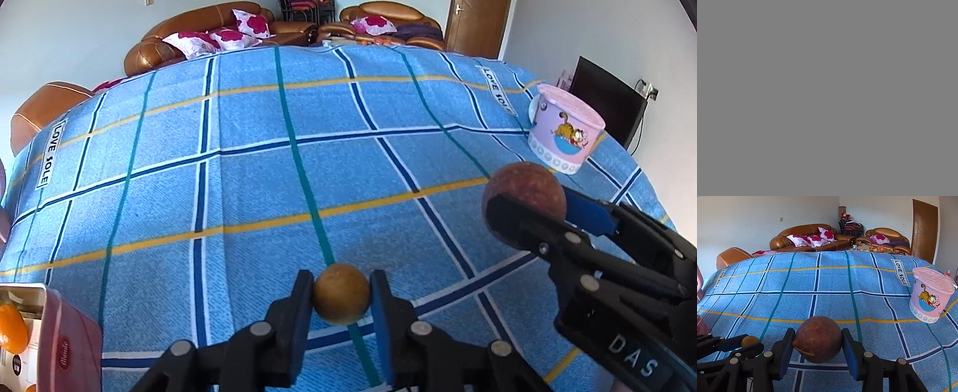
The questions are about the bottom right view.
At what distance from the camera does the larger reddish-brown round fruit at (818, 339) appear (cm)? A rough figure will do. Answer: 9 centimetres
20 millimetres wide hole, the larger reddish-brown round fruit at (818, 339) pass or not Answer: no
